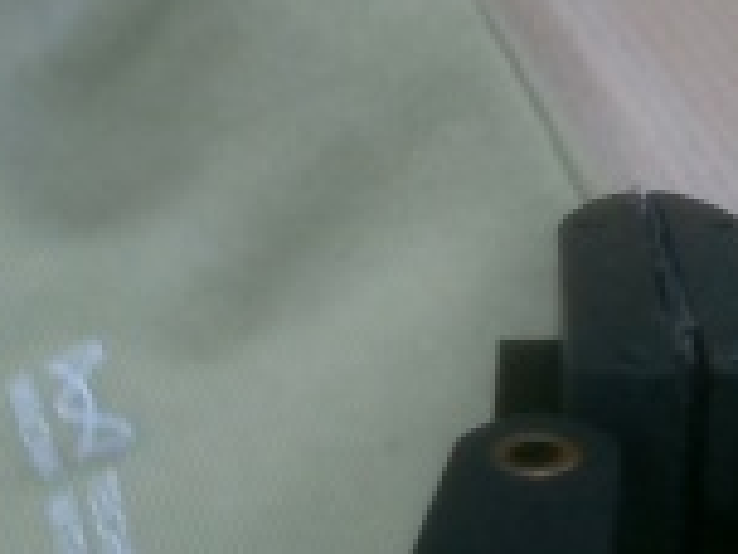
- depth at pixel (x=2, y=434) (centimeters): 10.7
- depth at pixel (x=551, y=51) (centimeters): 13.7
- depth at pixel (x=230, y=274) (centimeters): 10.8
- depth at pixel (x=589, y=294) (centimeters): 7.9
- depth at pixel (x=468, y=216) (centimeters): 10.6
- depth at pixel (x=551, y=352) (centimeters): 7.9
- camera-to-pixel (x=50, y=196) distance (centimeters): 11.8
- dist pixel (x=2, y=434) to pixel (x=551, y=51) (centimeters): 7.9
